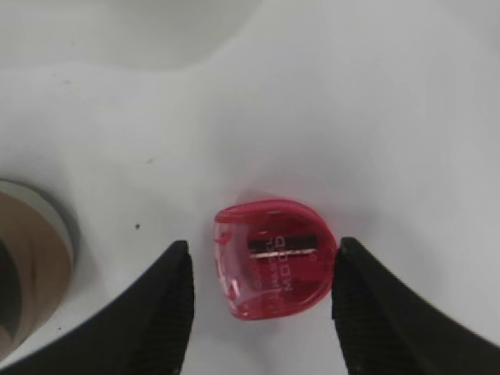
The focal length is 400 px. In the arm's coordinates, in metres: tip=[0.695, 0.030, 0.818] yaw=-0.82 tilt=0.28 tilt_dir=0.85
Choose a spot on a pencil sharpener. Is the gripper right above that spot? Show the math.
Pencil sharpener: pixel (275, 256)
Going straight down, the gripper lands at: (261, 244)
Error right in the image ≈ 0.004 m
Error up in the image ≈ -0.004 m
Image right, in the arm's axes = (cos(yaw), sin(yaw)) = (cos(-0.82), sin(-0.82)) = (0.682, -0.731)
Image up, in the arm's axes = (-sin(yaw), cos(yaw)) = (0.731, 0.682)
Move = error right * image right + error up * image up = 0.004 * (0.682, -0.731) + (-0.004) * (0.731, 0.682) = (0.000, -0.006) m
Target = tip + move = (0.695, 0.030) + (0.000, -0.006) = (0.695, 0.024) m
Distance to move = sqrt(0.000^2 + (-0.006)^2) = 0.006 m
Lined up (within 0.02 m)? 0.006 < 0.02, so yes
